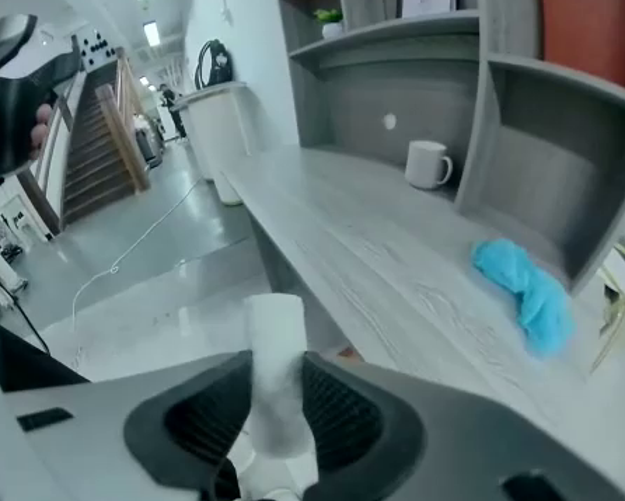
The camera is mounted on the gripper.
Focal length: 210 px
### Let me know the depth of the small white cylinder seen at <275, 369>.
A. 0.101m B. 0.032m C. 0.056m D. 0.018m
A

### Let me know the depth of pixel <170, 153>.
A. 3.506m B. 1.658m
A

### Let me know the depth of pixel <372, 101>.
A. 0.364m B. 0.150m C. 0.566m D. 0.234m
C

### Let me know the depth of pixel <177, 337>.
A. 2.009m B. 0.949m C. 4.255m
B

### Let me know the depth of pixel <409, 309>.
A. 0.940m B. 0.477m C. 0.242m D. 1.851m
C

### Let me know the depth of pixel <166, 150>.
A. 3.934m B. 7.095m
A

